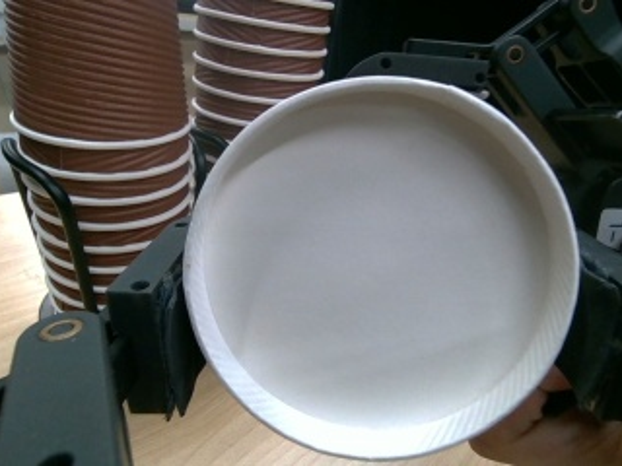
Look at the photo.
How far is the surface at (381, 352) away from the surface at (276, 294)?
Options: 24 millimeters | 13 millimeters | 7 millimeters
24 millimeters
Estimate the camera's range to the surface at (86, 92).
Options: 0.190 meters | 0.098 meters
0.190 meters
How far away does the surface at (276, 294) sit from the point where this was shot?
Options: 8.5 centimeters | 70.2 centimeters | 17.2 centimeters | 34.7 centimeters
8.5 centimeters
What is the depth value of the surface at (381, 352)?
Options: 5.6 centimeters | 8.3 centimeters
8.3 centimeters
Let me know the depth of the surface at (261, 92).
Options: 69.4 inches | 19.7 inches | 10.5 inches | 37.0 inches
10.5 inches
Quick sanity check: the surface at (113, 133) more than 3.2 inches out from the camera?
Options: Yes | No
Yes
